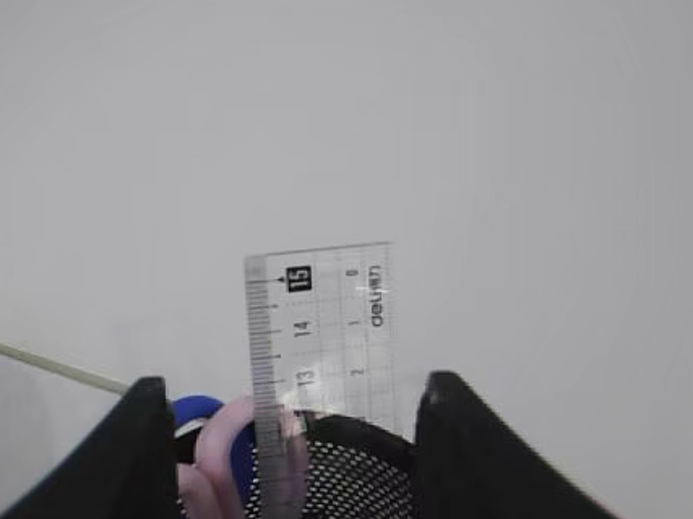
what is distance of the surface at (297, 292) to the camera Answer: 14.9cm, roughly.
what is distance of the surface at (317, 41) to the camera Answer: 55.6cm, roughly.
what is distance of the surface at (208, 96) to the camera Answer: 50.1cm, roughly.
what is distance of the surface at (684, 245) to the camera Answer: 36.6cm, roughly.
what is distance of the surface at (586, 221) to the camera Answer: 38.4cm, roughly.
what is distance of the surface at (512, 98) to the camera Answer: 47.7cm, roughly.
